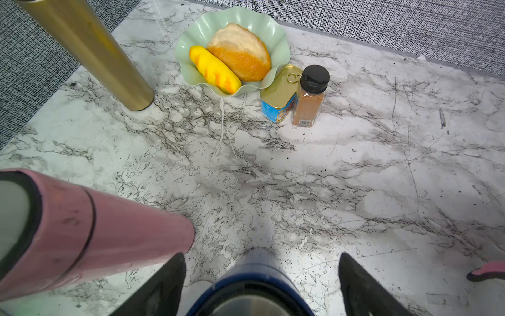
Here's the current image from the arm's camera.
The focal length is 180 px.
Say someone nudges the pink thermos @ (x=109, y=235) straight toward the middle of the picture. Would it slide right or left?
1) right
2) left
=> 1)
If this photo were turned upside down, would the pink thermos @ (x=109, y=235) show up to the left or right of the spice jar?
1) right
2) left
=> 1)
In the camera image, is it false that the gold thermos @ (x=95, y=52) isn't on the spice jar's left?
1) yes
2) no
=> 1)
